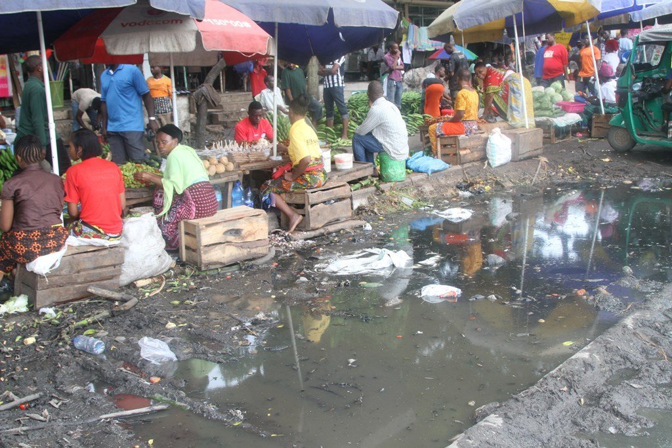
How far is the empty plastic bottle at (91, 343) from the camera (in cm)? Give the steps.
Edge pixels: (73, 339), (104, 350)
Real size ~ 26.1 cm
Size in pixels = sqrt((104 - 73)**2 + (350 - 339)**2) = 33 px
Focal length ~ 630 px
Depth = focal length * real size / size in pixels = 630 * 26.1 / 33 = 498.3 cm
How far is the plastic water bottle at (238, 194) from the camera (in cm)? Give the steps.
Edge pixels: (237, 181), (237, 206)
Real size ~ 33.7 cm
Size in pixels = 206 - 181 = 25 px
Depth = focal length * real size / size in pixels = 630 * 33.7 / 25 = 849.2 cm
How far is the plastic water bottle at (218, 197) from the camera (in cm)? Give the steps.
Edge pixels: (217, 187), (221, 209)
Real size ~ 28.7 cm
Size in pixels = sqrt((221 - 217)**2 + (209 - 187)**2) = 22 px
Depth = focal length * real size / size in pixels = 630 * 28.7 / 22 = 821.9 cm
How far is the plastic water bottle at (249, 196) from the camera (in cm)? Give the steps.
Edge pixels: (249, 187), (249, 207)
Real size ~ 27.5 cm
Size in pixels = 207 - 187 = 20 px
Depth = focal length * real size / size in pixels = 630 * 27.5 / 20 = 866.2 cm
